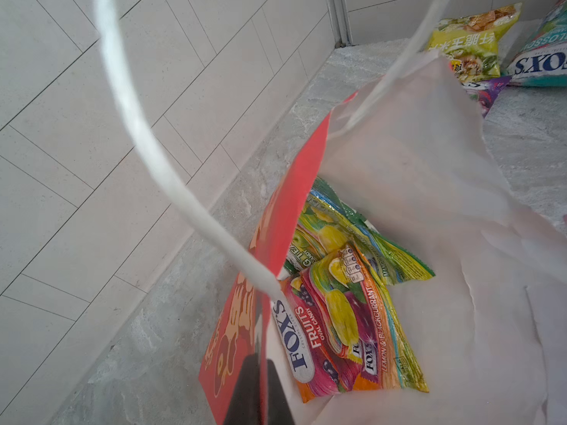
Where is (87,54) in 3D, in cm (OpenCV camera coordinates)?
(-29.7, -22.4, 36.2)

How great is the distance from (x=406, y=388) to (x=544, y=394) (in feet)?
0.349

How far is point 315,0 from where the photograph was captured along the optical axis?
0.687 meters

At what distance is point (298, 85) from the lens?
0.713 metres

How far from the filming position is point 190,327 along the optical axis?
1.360ft

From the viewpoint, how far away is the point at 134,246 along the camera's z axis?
0.478 metres

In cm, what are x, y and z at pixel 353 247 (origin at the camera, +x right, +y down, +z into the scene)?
(8.1, 4.0, 31.6)

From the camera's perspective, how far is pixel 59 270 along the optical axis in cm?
39.2

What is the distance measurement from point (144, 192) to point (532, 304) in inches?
22.04

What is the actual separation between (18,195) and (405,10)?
0.852 meters

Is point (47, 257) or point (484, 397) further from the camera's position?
point (47, 257)

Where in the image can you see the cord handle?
[144, 135]

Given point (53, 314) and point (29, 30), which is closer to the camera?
point (29, 30)

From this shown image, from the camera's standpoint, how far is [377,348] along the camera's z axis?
0.944 feet

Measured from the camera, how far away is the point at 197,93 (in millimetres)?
510

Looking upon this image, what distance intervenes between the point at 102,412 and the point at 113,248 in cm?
25.6

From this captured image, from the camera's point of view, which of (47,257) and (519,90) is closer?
(47,257)

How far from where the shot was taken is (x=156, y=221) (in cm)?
50.1
